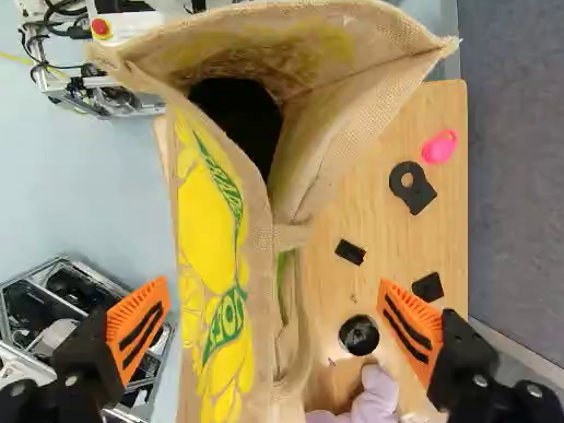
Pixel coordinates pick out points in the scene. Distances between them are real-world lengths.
- Measure the straight-line distance from the spot at pixel (415,198) to the spot at pixel (543,74). Use a full sentence.
- As the crow flies, the spot at pixel (415,198) to the spot at pixel (543,74) is 29.9 cm.
- Checking: how far is the spot at pixel (415,198) from my camera right now? Use a full sentence.
- The range from the camera to the spot at pixel (415,198) is 59.1 cm.
- what is distance of the spot at pixel (543,74) to the camera
Use a full sentence.
- The camera depth at the spot at pixel (543,74) is 48.7 cm.
- How far away does the spot at pixel (134,8) sit from the point where this was shot? Tell me briefly.
- The spot at pixel (134,8) sits 57.7 cm from the camera.
- The spot at pixel (42,144) — depth? Use a full sentence.
- The camera sees the spot at pixel (42,144) at a depth of 97.2 cm.
- From this vantage point, how far off is the spot at pixel (84,33)? Use a full sentence.
- Along the camera's viewing axis, the spot at pixel (84,33) is 59.8 cm out.
- Camera-to-spot at pixel (356,112) range? Use a full sentence.
- The spot at pixel (356,112) has a depth from the camera of 17.7 cm.
